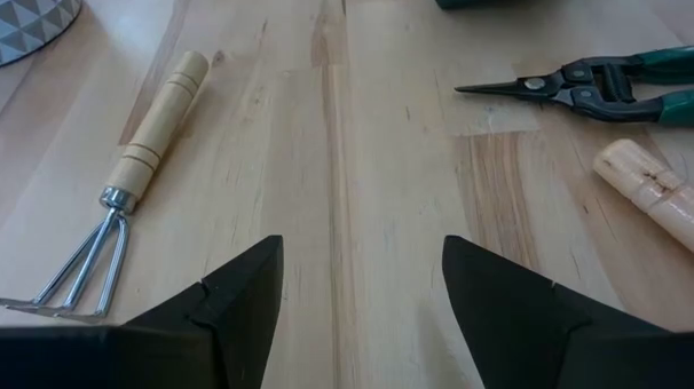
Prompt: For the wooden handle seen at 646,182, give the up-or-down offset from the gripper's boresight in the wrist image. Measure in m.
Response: Up 0.010 m

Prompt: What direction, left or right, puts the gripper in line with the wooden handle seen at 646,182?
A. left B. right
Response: B. right

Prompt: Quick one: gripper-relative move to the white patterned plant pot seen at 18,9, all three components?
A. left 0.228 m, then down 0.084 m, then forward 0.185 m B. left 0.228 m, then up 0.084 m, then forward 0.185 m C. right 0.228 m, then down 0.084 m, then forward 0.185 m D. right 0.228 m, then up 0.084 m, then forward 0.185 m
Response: B. left 0.228 m, then up 0.084 m, then forward 0.185 m

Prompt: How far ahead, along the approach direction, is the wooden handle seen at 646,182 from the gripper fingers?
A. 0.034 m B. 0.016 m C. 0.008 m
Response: A. 0.034 m

